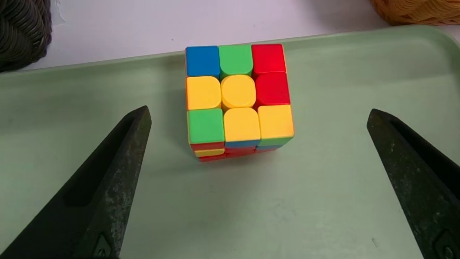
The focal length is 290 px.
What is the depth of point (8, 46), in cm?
16.7
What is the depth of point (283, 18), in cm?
23.9
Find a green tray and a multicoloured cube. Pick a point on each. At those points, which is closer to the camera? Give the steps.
Green tray: at (355, 215), depth ≈ 19.9 cm
Multicoloured cube: at (237, 96), depth ≈ 15.6 cm
Compare the depths: 15.6 < 19.9
Closer to the camera: multicoloured cube
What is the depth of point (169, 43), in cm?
22.6
